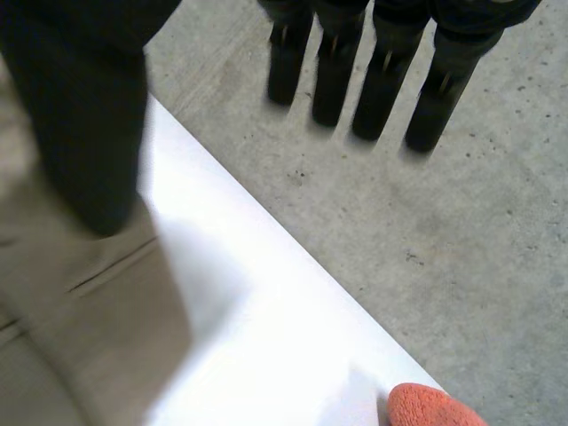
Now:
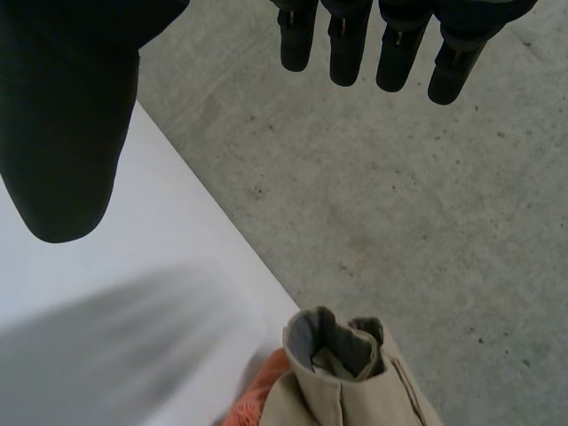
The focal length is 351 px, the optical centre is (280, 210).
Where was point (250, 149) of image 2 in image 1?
[285, 124]
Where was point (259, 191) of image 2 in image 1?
[301, 174]
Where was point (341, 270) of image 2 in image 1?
[409, 259]
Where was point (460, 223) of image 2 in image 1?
[553, 190]
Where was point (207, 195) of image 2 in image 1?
[239, 187]
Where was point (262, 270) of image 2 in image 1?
[317, 270]
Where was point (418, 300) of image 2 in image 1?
[504, 285]
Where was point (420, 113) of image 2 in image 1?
[497, 58]
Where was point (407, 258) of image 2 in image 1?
[489, 238]
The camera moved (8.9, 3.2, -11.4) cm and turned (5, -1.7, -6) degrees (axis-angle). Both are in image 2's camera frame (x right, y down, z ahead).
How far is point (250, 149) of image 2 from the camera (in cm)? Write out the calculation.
Same point in image 1: (285, 124)
Lens distortion: small
Without the rotation = (285, 124) rotated by (-5, 1.7, 6) degrees = (302, 157)
Parallax in x = 302 − 250 = 52 px
Pixels from centre = 302 − 280 = 22 px
Depth = (focal length × move right − pixels from centre × move ahead) ÷ parallax = (351 × 8.9 − 22 × (-11.4)) ÷ 52 = (3123.9 − (-250.8)) ÷ 52 = 3374.7 ÷ 52 = 64.9 cm
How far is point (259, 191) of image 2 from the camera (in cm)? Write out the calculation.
Same point in image 1: (301, 174)
Lens distortion: small
Without the rotation = (301, 174) rotated by (-5, 1.7, 6) degrees = (313, 208)
Parallax in x = 313 − 259 = 54 px
Pixels from centre = 313 − 280 = 33 px
Depth = (focal length × move right − pixels from centre × move ahead) ÷ parallax = (351 × 8.9 − 33 × (-11.4)) ÷ 54 = (3123.9 − (-376.2)) ÷ 54 = 3500.1 ÷ 54 = 64.8 cm
